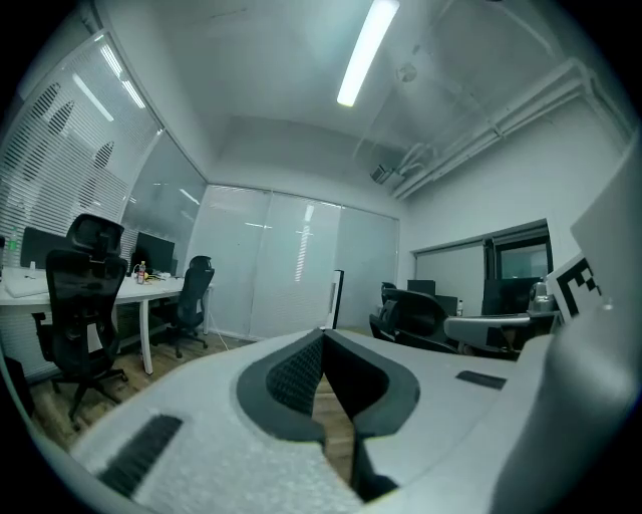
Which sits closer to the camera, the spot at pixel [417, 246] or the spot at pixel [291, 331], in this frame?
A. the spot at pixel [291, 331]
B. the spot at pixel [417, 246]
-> A
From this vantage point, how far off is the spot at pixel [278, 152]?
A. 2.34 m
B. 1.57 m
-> A
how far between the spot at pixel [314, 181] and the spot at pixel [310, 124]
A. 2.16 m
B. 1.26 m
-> B
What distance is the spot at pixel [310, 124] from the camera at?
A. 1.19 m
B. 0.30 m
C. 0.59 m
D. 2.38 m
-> D
